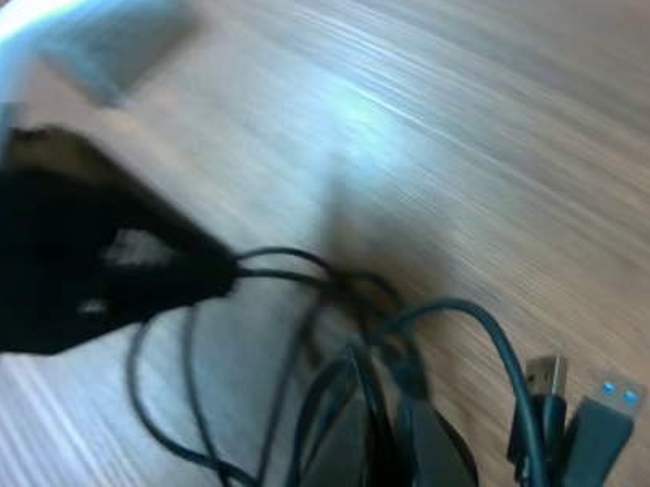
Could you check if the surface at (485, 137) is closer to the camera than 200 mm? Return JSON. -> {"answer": false}
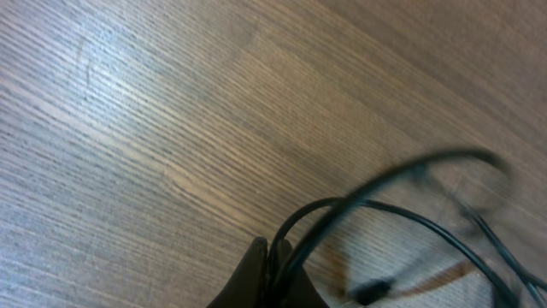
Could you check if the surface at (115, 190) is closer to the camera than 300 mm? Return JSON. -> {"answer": true}
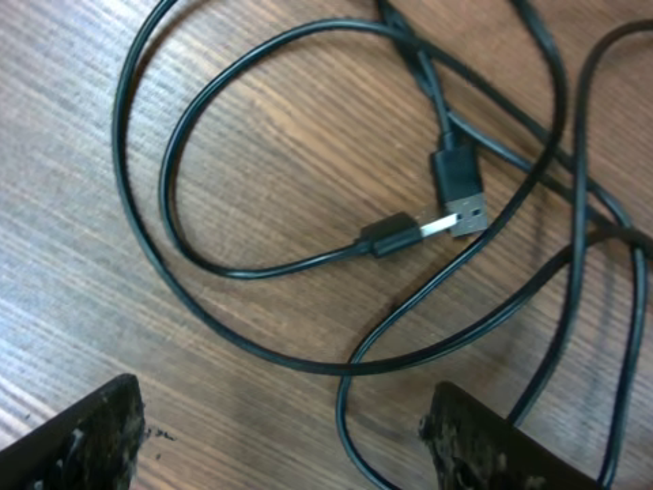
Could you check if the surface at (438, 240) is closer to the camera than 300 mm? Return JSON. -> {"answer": true}
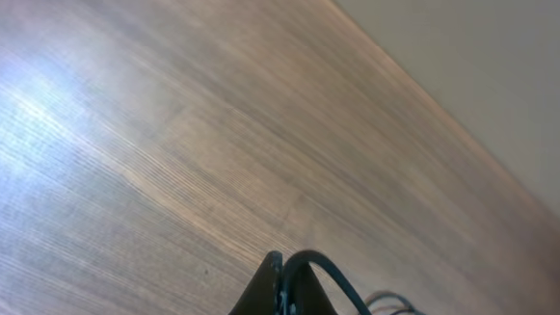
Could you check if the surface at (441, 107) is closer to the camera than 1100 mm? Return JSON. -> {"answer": true}
